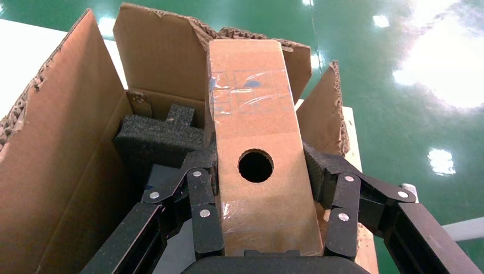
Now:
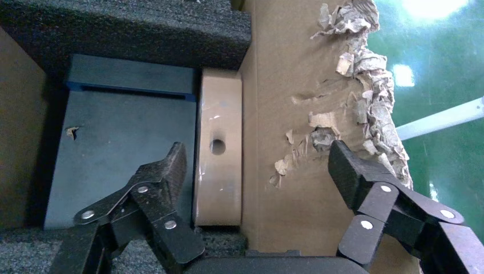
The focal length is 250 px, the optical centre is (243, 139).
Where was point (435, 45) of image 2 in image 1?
[465, 145]
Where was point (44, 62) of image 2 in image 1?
[131, 166]
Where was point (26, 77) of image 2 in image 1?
[118, 178]
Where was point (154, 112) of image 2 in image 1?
hidden
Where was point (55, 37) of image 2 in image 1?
[146, 155]
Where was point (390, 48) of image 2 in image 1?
[417, 145]
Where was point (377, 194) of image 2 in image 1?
on the gripper
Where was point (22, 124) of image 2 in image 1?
[108, 213]
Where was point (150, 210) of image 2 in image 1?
on the gripper
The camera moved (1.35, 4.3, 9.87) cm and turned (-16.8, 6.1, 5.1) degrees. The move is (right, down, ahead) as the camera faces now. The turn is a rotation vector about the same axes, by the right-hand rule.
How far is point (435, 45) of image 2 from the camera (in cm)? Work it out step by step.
Match in image 1: (465, 145)
Lens distortion: small
With the camera's turn undone = (465, 145) rotated by (16.8, -6.1, -5.1) degrees = (427, 54)
Parallax in y = 54 - 45 = 9 px, too small to triangulate
Depth ≈ 182.3 cm
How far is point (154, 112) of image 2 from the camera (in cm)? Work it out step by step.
Match in image 1: hidden, so can't triangulate
Depth ≈ 34.2 cm
